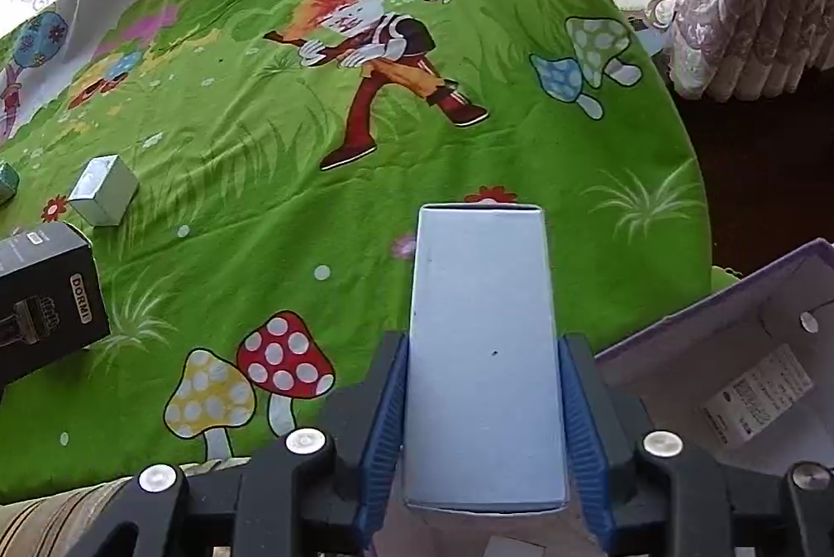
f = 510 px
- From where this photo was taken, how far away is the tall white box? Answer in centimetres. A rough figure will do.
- ~11cm
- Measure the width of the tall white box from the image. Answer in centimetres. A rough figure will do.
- ~3cm
